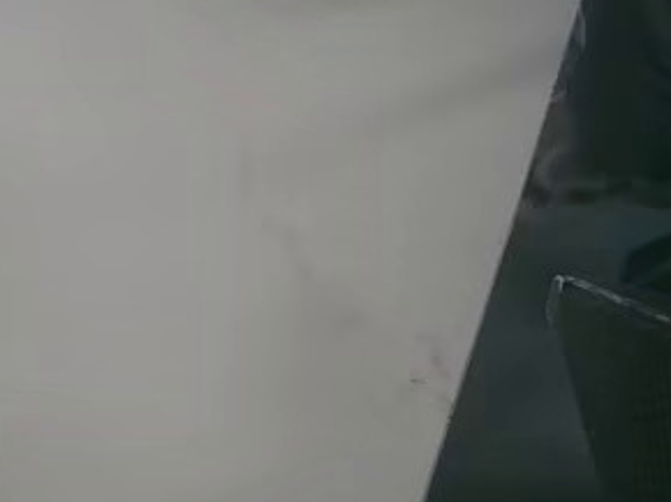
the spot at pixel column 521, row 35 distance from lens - 19.5 centimeters
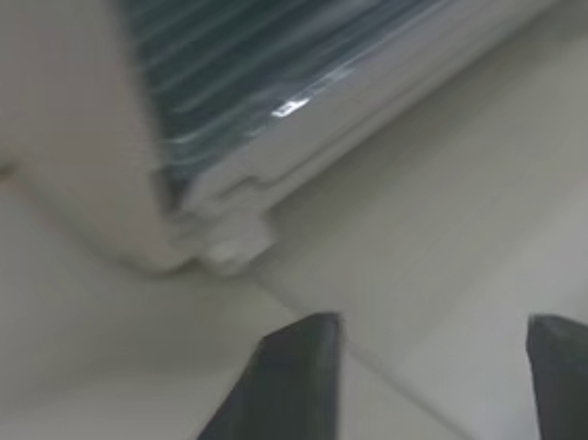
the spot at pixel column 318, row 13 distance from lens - 32.7 centimeters
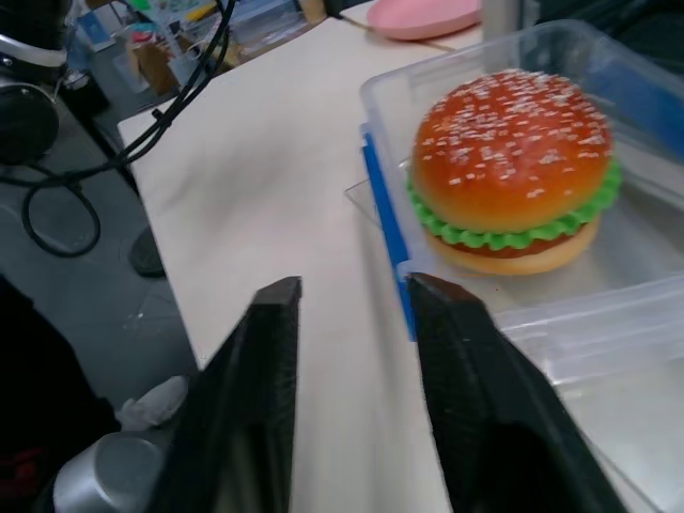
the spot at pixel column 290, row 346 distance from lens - 7.8 centimeters
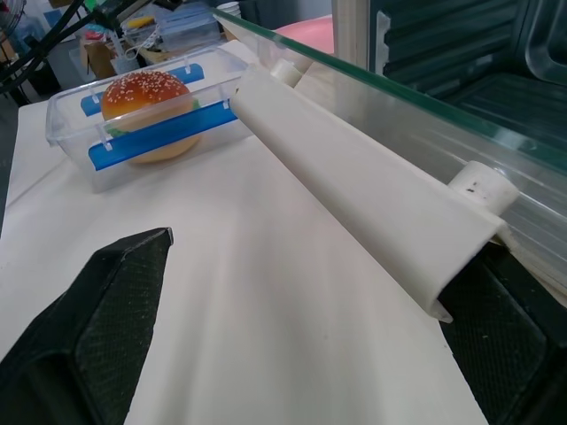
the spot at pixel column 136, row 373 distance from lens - 7.6 centimeters
